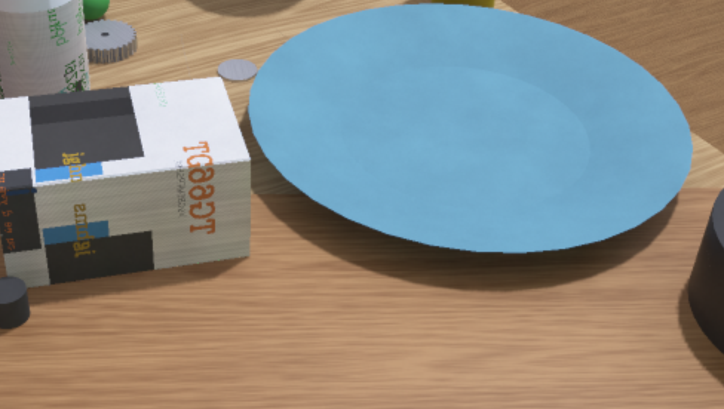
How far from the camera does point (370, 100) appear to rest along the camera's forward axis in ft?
2.144

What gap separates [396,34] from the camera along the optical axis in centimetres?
70.0

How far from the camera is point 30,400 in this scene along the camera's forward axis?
46.0 cm

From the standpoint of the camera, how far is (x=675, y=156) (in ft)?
1.973

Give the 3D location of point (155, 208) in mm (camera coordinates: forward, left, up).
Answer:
(504, 97, -2)

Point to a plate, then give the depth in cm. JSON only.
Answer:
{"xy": [471, 128], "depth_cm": 63.6}

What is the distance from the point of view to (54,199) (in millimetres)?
484

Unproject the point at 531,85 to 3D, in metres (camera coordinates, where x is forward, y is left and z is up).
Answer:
(0.679, -0.107, 0.075)

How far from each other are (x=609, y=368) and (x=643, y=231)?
0.347ft

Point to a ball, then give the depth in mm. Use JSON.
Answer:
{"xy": [94, 0], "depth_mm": 701}

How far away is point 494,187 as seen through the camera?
0.593 m

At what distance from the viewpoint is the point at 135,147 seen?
50.4 centimetres

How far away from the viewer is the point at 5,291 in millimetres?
487
